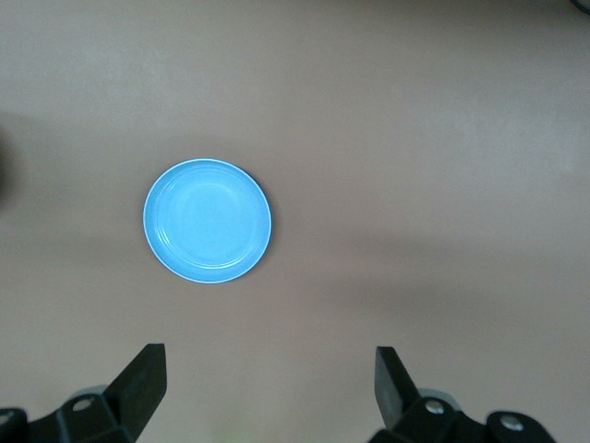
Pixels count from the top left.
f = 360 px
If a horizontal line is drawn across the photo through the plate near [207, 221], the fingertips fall below it.
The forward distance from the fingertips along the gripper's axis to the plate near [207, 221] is 16.0 in.
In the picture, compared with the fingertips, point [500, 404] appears lower.
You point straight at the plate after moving 5.0 in left and 0.6 in up.
